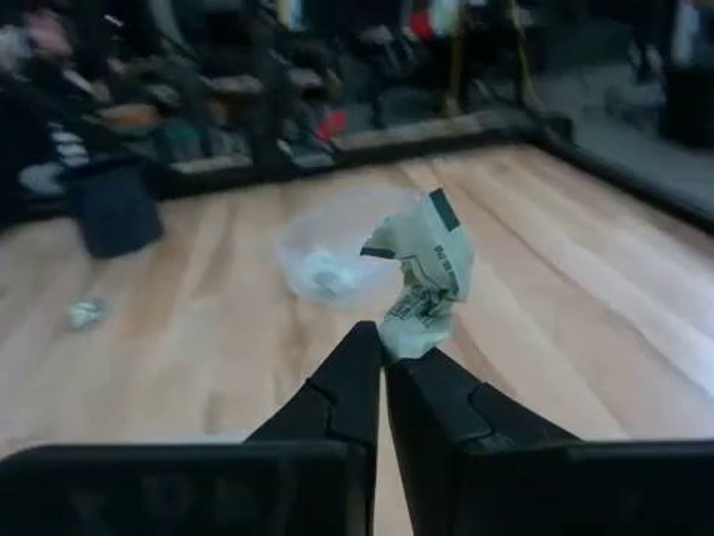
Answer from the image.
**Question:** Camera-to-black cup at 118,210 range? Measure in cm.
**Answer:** The black cup at 118,210 sits about 48.4 centimeters away.

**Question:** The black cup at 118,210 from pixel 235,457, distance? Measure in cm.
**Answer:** 51.3 centimeters or so.

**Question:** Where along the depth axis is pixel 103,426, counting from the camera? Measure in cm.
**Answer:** It's roughly 28.6 centimeters from the lens.

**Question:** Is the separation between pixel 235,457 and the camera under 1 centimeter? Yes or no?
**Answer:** no

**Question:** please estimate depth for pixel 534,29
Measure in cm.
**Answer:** 428.0 centimeters from the camera.

